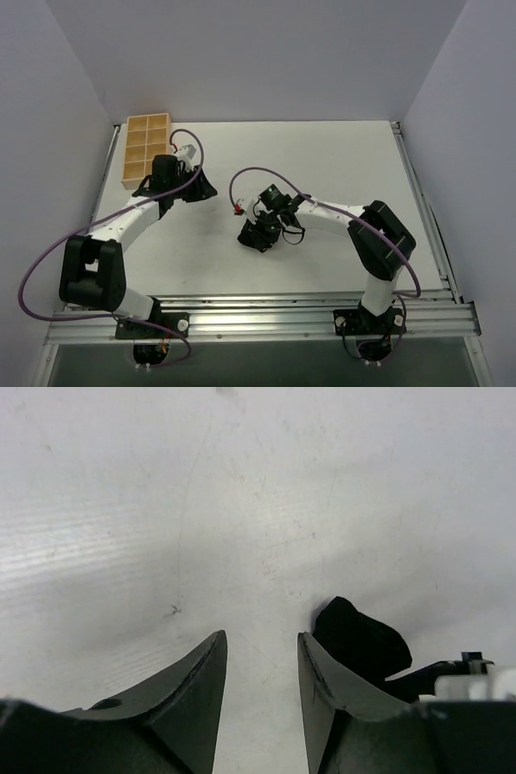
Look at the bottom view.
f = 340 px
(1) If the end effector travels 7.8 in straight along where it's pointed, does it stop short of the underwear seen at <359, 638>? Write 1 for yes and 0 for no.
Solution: 0
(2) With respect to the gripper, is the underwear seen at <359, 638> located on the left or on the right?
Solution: right
